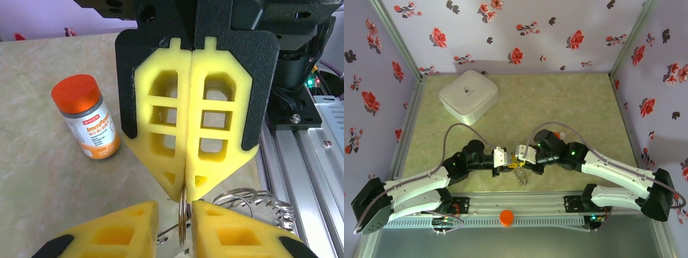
Prompt: How far off is the surface at (82,90) from whoever took this picture (metres)? Just the number.
Response: 0.258

Prompt: Which is the far one, the surface at (297,67) or the surface at (98,5)?
Response: surface at (297,67)

Prompt: From where this photo was taken, how far away is the surface at (255,104) (metres)? Just the number.
Response: 0.078

Prompt: Please compute the straight-line distance between the surface at (98,5) and the surface at (248,83). Report lengths in metres. Just the number.
Response: 0.067

Prompt: closer to camera: the surface at (224,14) or the surface at (9,200)?
Response: surface at (224,14)

Prompt: Depth reading at the surface at (248,83) (metres)? Just the number.
Response: 0.076

